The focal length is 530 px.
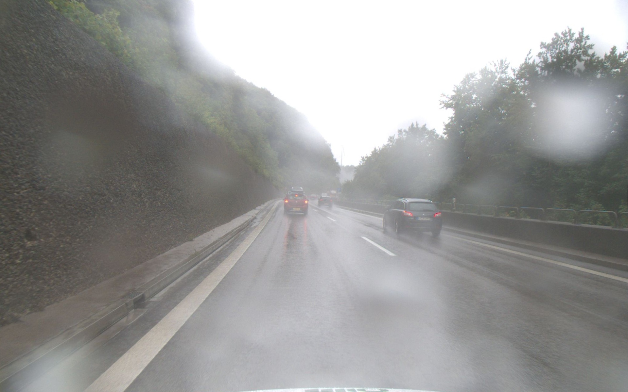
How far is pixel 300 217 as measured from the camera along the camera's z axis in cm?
3671

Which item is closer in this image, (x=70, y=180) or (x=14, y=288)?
(x=14, y=288)

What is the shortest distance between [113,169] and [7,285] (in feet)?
14.8

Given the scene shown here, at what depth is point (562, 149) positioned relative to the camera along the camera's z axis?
42.9 meters

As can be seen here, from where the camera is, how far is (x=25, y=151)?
6.44m

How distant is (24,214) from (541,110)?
148 ft

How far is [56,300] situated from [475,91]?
66.0 metres

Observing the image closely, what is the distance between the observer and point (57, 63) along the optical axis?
8.25 m

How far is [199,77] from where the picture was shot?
3464 centimetres

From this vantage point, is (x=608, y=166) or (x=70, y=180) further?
(x=608, y=166)

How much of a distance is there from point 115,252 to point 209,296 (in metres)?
1.99

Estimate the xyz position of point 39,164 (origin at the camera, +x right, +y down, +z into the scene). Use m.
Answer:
(-3.59, -0.35, 6.78)

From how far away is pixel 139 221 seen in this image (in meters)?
10.3

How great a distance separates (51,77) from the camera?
794cm

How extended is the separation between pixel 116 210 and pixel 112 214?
0.20 m

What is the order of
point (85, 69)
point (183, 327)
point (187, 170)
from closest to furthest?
point (183, 327)
point (85, 69)
point (187, 170)

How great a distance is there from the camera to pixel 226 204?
23943mm

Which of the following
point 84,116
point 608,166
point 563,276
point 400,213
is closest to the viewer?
point 84,116

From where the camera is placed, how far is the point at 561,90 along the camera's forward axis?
149 feet

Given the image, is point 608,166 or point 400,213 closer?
point 400,213

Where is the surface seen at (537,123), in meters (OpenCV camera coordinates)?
(18.97, -5.70, 45.80)

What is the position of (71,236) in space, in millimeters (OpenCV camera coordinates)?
(-3397, 575, 7257)

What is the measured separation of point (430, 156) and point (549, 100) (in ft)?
108
